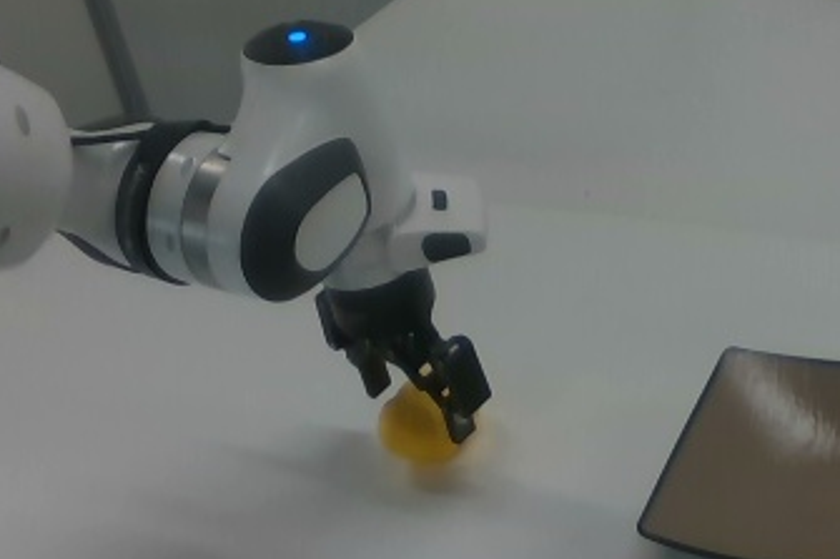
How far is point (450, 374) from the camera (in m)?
1.073
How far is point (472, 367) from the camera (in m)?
1.088
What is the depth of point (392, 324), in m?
1.066
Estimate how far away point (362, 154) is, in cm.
96.7
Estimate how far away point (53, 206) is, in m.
0.733
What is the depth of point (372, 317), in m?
1.059
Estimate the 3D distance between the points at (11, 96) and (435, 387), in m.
0.461
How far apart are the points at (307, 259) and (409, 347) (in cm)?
18.7
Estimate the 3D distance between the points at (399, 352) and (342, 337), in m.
0.092
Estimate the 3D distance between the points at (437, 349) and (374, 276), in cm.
8.2
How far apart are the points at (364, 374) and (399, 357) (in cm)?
8.7
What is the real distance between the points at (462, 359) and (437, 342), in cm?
2.3
